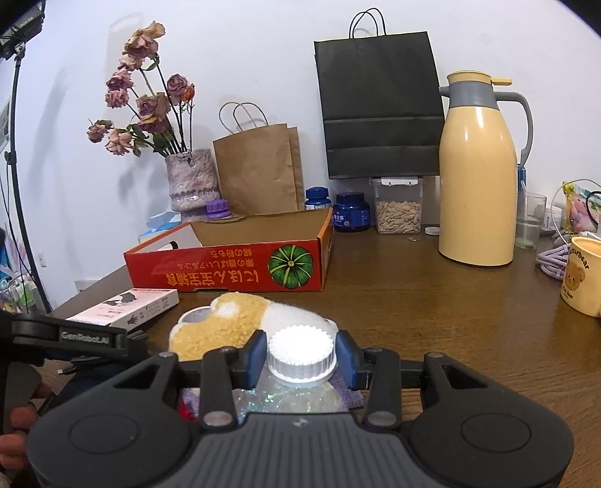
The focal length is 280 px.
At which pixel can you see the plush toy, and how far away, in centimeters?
[233,324], 20.6 centimeters

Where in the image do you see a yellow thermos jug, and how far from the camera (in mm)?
(479, 172), 327 mm

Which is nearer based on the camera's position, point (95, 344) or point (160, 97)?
point (95, 344)

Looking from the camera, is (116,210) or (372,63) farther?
(116,210)

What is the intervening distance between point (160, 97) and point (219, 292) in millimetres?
462

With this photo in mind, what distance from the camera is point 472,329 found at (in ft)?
0.793

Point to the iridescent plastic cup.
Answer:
(297,400)

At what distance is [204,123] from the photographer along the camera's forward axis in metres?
0.665

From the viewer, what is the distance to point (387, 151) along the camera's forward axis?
0.503 metres

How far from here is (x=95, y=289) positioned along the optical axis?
0.465 metres

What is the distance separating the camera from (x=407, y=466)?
1.57 inches

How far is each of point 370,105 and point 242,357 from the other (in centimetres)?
55.2

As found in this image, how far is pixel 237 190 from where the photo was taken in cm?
65.3

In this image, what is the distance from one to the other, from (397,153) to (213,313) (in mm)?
469

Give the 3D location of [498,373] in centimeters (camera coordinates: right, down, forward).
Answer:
(16.5, 8.6, 18.0)

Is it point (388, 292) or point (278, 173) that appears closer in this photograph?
point (388, 292)

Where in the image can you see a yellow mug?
(584, 276)

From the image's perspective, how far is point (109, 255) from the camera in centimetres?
92.7

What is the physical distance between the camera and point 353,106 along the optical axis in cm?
49.0

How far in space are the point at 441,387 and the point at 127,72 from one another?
72.0 centimetres

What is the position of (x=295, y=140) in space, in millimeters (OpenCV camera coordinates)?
(-14, -310, 616)
